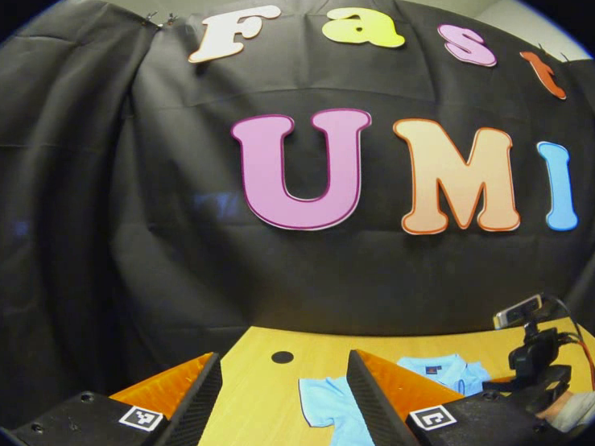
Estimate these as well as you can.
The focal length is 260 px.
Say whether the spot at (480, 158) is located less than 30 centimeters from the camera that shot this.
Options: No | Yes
No
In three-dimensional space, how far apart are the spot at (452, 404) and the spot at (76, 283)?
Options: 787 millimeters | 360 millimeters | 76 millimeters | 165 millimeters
787 millimeters
